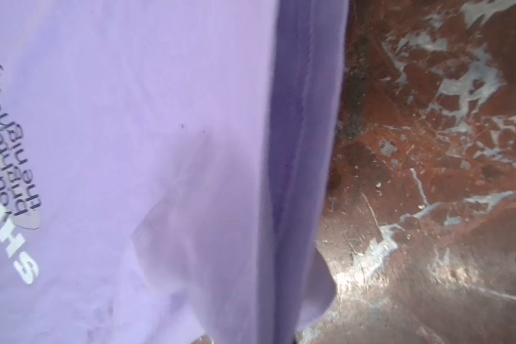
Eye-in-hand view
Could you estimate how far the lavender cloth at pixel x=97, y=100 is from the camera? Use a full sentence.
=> The lavender cloth at pixel x=97, y=100 appears at a camera distance of 21.2 cm.
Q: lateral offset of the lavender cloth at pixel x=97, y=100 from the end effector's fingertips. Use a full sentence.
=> Measured left/right from the fingertips, the lavender cloth at pixel x=97, y=100 sits 11.4 cm to the left.
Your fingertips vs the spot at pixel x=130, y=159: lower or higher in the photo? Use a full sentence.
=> The fingertips are lower in the photo.
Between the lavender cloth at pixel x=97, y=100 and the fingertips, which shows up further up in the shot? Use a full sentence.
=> In the shot, the lavender cloth at pixel x=97, y=100 appears further up.
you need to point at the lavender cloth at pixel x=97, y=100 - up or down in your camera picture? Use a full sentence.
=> To face the lavender cloth at pixel x=97, y=100 head-on, the arm should shift in its camera frame up.
